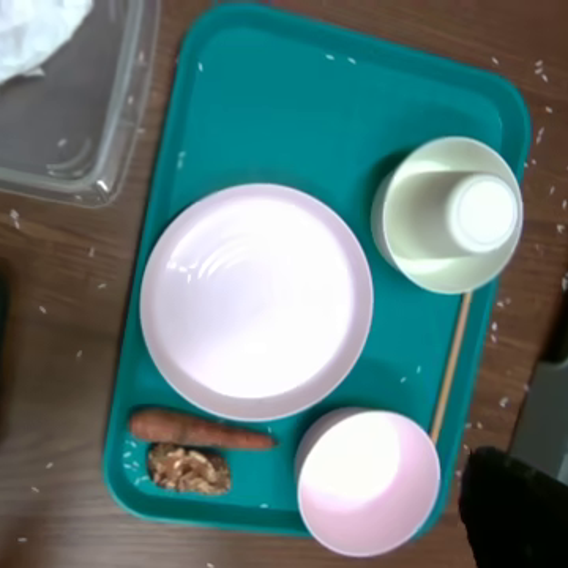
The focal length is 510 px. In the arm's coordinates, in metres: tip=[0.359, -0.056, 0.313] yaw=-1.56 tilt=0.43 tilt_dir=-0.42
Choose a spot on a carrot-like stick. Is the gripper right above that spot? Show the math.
Carrot-like stick: at (199, 426)
Spot straight below the gripper: (143, 301)
Offset right in the picture ≈ 0.044 m
Offset up in the picture ≈ -0.099 m
Picture right, in the arm's axes = (cos(yaw), sin(yaw)) = (cos(-1.56), sin(-1.56)) = (0.011, -1.000)
Picture up, in the arm's axes = (-sin(yaw), cos(yaw)) = (1.000, 0.011)
Move = offset right × picture right + offset up × picture up = 0.044 × (0.011, -1.000) + (-0.099) × (1.000, 0.011) = (-0.099, -0.045) m
Goal = tip + move = (0.359, -0.056) + (-0.099, -0.045) = (0.260, -0.101) m
Distance to move = √((-0.099)² + (-0.045)²) = 0.109 m
Lined up (within 0.02 m)? 0.109 ≥ 0.02, so no
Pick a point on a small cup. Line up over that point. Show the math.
Small cup: at (486, 209)
Spot straight below the gripper: (143, 301)
Offset right in the picture ≈ 0.229 m
Offset up in the picture ≈ 0.071 m
Picture right, in the arm's axes = (cos(yaw), sin(yaw)) = (cos(-1.56), sin(-1.56)) = (0.011, -1.000)
Picture up, in the arm's axes = (-sin(yaw), cos(yaw)) = (1.000, 0.011)
Move = offset right × picture right + offset up × picture up = 0.229 × (0.011, -1.000) + 0.071 × (1.000, 0.011) = (0.074, -0.228) m
Goal = tip + move = (0.359, -0.056) + (0.074, -0.228) = (0.433, -0.284) m
Distance to move = √(0.074² + (-0.228)²) = 0.240 m
Lined up to begin with (within 0.02 m)? 0.240 ≥ 0.02, so no
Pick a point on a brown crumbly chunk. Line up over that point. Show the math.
Brown crumbly chunk: at (188, 467)
Spot straight below the gripper: (143, 301)
Offset right in the picture ≈ 0.037 m
Offset up in the picture ≈ -0.134 m
Picture right, in the arm's axes = (cos(yaw), sin(yaw)) = (cos(-1.56), sin(-1.56)) = (0.011, -1.000)
Picture up, in the arm's axes = (-sin(yaw), cos(yaw)) = (1.000, 0.011)
Move = offset right × picture right + offset up × picture up = 0.037 × (0.011, -1.000) + (-0.134) × (1.000, 0.011) = (-0.134, -0.038) m
Goal = tip + move = (0.359, -0.056) + (-0.134, -0.038) = (0.225, -0.094) m
Distance to move = √((-0.134)² + (-0.038)²) = 0.139 m
Lined up to begin with (within 0.02 m)? 0.139 ≥ 0.02, so no
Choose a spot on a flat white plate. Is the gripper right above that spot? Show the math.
Flat white plate: at (257, 300)
Spot straight below the gripper: (143, 301)
Offset right in the picture ≈ 0.093 m
Offset up in the picture ≈ -0.001 m
Picture right, in the arm's axes = (cos(yaw), sin(yaw)) = (cos(-1.56), sin(-1.56)) = (0.011, -1.000)
Picture up, in the arm's axes = (-sin(yaw), cos(yaw)) = (1.000, 0.011)
Move = offset right × picture right + offset up × picture up = 0.093 × (0.011, -1.000) + (-0.001) × (1.000, 0.011) = (0.000, -0.093) m
Goal = tip + move = (0.359, -0.056) + (0.000, -0.093) = (0.359, -0.149) m
Distance to move = √(0.000² + (-0.093)²) = 0.093 m
Lined up (within 0.02 m)? 0.093 ≥ 0.02, so no
